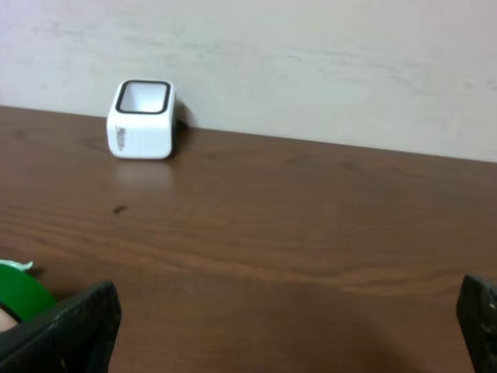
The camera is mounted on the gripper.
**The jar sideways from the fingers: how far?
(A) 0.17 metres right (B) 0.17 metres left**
B

